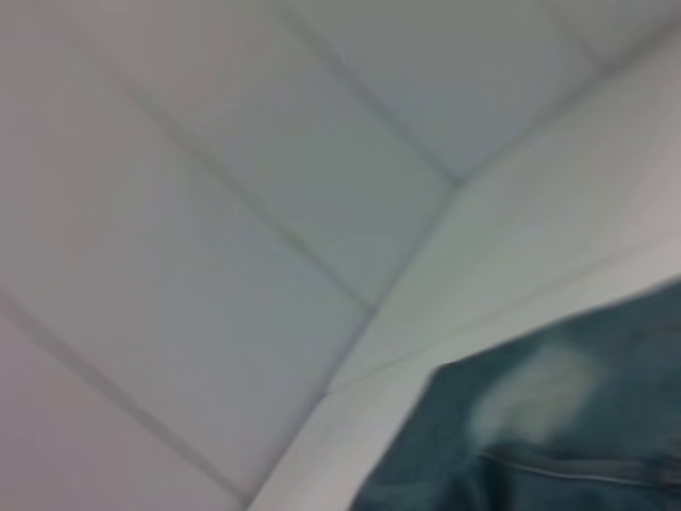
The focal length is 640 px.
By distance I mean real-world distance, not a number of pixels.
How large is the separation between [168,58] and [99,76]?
117 mm

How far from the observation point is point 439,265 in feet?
3.402

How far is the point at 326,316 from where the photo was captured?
44.84 inches

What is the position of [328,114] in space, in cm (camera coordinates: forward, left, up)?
(125.7, 3.6, 27.8)

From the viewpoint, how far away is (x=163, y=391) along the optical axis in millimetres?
965

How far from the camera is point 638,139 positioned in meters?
0.718

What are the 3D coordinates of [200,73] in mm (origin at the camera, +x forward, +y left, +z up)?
(1127, 254, 318)

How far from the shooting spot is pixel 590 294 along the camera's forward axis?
21.57 inches

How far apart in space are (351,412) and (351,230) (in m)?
0.436

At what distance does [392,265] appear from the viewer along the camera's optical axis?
1242 mm

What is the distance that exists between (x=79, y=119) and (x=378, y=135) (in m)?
0.557

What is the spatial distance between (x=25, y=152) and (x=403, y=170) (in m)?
0.689

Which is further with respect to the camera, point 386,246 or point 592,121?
point 386,246

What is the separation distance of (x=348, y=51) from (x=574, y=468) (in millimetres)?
998

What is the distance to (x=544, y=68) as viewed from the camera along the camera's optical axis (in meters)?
1.054

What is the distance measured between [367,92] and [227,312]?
1.680ft

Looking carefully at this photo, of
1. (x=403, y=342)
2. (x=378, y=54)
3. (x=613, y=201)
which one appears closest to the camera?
(x=613, y=201)

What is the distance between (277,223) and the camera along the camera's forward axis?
1.145 meters

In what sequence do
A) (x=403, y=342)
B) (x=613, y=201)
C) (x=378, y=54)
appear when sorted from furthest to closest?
(x=378, y=54) > (x=403, y=342) > (x=613, y=201)

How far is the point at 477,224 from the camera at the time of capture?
1028mm

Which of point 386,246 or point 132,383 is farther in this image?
point 386,246

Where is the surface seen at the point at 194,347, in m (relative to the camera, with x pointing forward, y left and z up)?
(1.008, 0.238, -0.141)

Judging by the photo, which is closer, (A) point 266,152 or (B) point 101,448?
(B) point 101,448
